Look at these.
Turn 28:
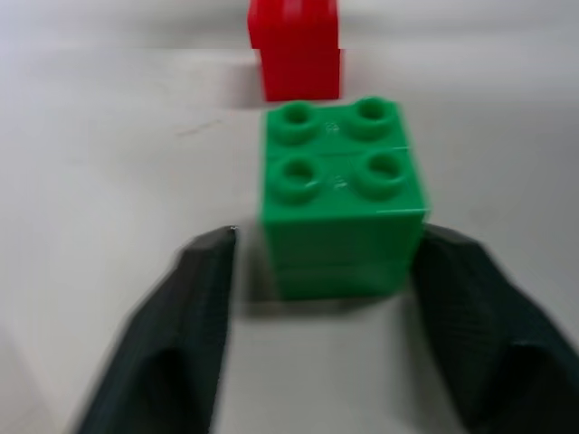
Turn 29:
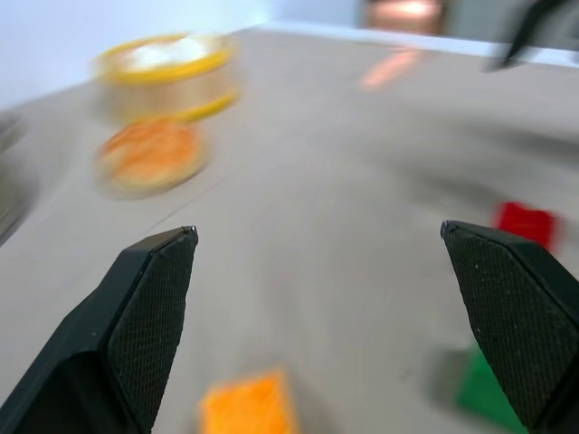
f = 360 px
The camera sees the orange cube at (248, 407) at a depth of 13.5cm.
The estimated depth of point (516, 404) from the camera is 6.9cm.
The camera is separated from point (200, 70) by 41.4cm.
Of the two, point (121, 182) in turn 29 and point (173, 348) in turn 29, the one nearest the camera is point (173, 348) in turn 29.
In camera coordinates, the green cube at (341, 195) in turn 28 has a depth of 7.3cm.
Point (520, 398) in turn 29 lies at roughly 6.8cm from the camera.
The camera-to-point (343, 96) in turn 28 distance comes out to 14.4cm.
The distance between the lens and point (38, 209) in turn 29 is 30.0cm.
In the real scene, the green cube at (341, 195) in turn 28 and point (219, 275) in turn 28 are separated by 3.5cm, point to point.
